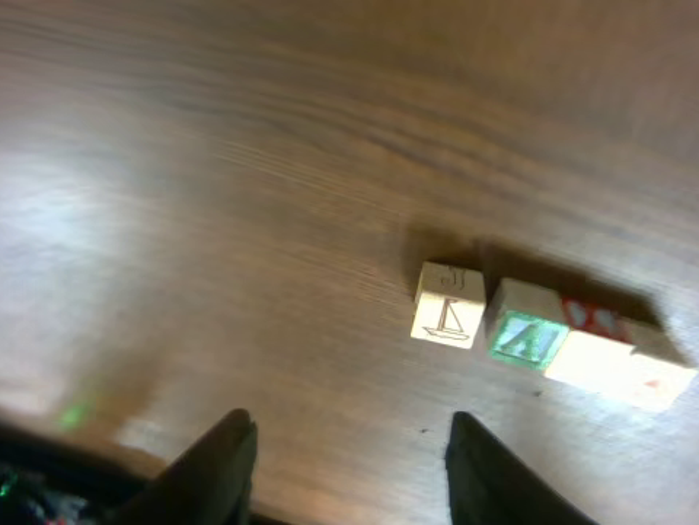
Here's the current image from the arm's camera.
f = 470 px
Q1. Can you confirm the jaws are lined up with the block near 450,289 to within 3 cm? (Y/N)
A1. N.

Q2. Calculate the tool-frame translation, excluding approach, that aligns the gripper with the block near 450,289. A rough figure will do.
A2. Right by 5 cm, down by 4 cm.

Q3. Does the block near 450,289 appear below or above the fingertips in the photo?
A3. Above.

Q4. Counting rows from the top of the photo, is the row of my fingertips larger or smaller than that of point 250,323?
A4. Larger.

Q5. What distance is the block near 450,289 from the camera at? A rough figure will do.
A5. 23 cm.

